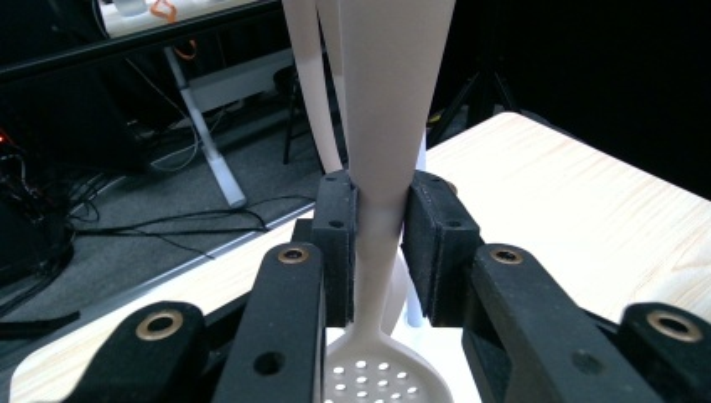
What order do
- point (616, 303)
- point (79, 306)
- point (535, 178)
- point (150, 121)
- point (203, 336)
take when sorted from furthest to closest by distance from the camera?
point (150, 121) > point (79, 306) > point (535, 178) > point (616, 303) > point (203, 336)

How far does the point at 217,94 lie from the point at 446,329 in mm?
1533

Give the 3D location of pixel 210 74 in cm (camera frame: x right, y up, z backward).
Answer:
(-62.3, 54.7, -156.2)

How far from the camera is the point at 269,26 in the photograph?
1635mm

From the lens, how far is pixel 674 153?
3.732ft

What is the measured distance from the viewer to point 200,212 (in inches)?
59.03

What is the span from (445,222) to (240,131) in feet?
6.52

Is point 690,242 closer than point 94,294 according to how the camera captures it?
Yes

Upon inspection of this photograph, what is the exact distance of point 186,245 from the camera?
54.07 inches

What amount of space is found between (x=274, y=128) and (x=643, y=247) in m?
1.74

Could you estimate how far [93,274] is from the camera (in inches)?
51.56

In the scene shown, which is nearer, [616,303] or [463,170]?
[616,303]

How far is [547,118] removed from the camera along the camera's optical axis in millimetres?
1494

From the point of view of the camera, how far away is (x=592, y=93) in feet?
4.21

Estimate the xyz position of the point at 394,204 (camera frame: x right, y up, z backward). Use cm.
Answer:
(1.1, -0.1, -10.1)

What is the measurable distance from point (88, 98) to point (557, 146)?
4.932 ft

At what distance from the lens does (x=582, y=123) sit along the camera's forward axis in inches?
53.78
